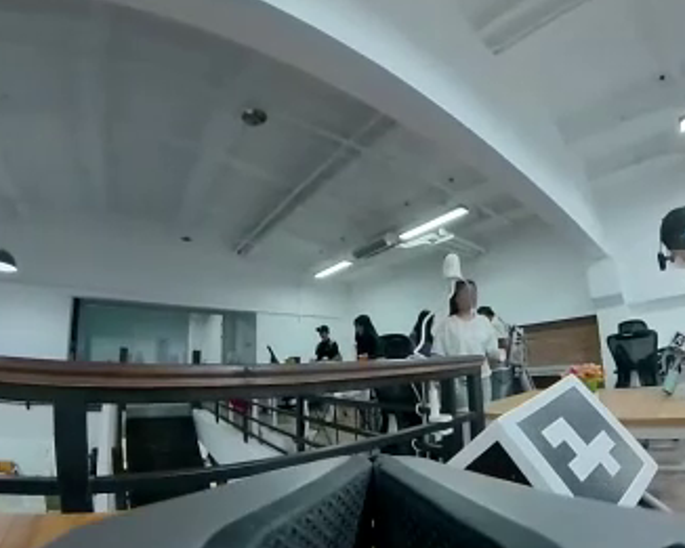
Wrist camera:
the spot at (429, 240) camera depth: 5309 mm
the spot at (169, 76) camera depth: 2965 mm
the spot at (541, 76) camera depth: 2789 mm
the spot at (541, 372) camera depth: 4486 mm
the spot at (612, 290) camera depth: 3664 mm
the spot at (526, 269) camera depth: 5031 mm
